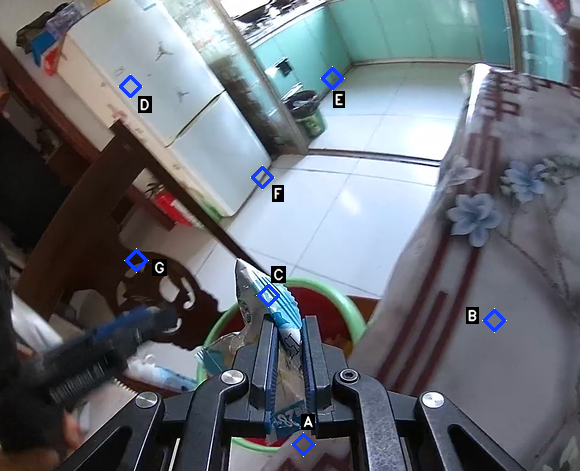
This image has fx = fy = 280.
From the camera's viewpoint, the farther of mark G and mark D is mark D.
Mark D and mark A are 1.41 m apart.
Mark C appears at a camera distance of 0.13 m.
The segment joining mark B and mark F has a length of 1.71 m.
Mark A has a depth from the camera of 0.19 m.
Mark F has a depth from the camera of 1.79 m.
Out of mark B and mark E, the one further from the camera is mark E.
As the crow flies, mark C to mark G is 0.40 m.
